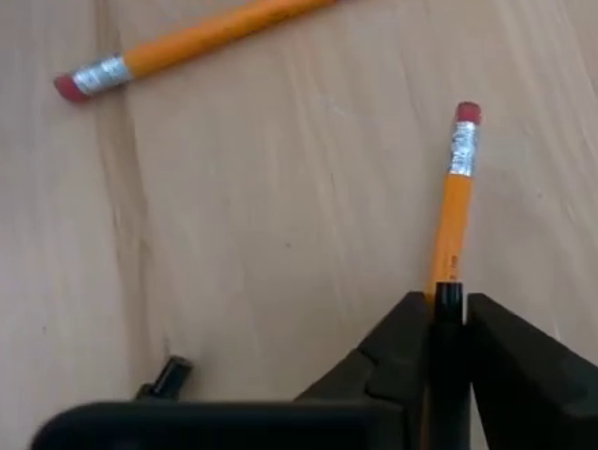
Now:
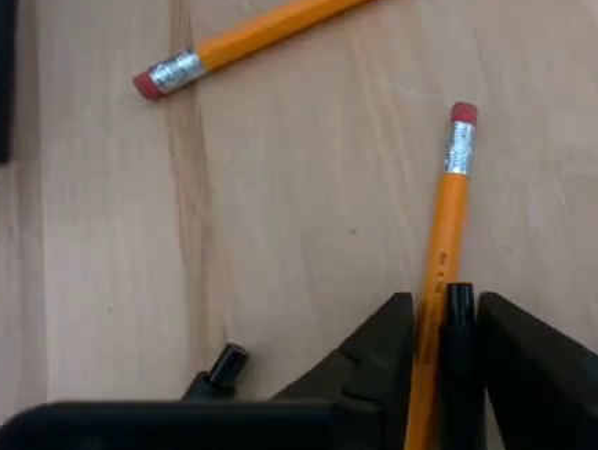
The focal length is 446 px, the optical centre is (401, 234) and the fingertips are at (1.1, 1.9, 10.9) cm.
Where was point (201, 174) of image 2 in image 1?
[135, 182]
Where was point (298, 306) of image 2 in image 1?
[239, 317]
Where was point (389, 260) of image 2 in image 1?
[324, 272]
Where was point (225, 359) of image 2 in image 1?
[169, 371]
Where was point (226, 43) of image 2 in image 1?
[155, 50]
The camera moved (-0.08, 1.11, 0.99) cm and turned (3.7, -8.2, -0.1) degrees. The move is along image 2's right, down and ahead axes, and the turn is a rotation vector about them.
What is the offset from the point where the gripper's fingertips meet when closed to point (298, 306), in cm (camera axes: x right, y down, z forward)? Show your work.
Same point in image 1: (239, 317)
Lens distortion: small
Without the rotation = (239, 317) rotated by (-3.7, 8.2, 0.1) degrees = (306, 343)
Disparity in y = 343 - 306 = 37 px
Pixels from centre = 343 - 234 = 109 px
Depth = (focal length * move down - pixels from centre * move ahead) / disparity = (446 * 1.11 - 109 * 0.99) / 37 = (495.06 - 107.91) / 37 = 387.15 / 37 = 10.5 cm
Right of the camera = (x - centre x) * depth / focal length = (298 - 401) * 10.5 / 446 = -2.4 cm
Down from the camera = (y - centre y) * depth / focal length = (306 - 234) * 10.5 / 446 = 1.7 cm
From the fingertips = (right, down, depth) - fingertips = (-2.4, 1.7, 10.5) - (1.1, 1.9, 10.9) = (-3.5, -0.2, -0.4) cm
Is that point where the fingertips would close? maybe
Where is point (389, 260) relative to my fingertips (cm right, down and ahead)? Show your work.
Same point in image 1: (324, 272)
Lens distortion: small
Without the rotation = (324, 272) rotated by (-3.7, 8.2, 0.1) degrees = (388, 300)
Disparity in y = 300 - 260 = 40 px
Pixels from centre = 300 - 234 = 66 px
Depth = (focal length * move down - pixels from centre * move ahead) / disparity = (446 * 1.11 - 66 * 0.99) / 40 = (495.06 - 65.34) / 40 = 429.72 / 40 = 10.7 cm
Right of the camera = (x - centre x) * depth / focal length = (389 - 401) * 10.7 / 446 = -0.3 cm
Down from the camera = (y - centre y) * depth / focal length = (260 - 234) * 10.7 / 446 = 0.6 cm
From the fingertips = (right, down, depth) - fingertips = (-0.3, 0.6, 10.7) - (1.1, 1.9, 10.9) = (-1.4, -1.3, -0.2) cm
Is that point where the fingertips would close? maybe
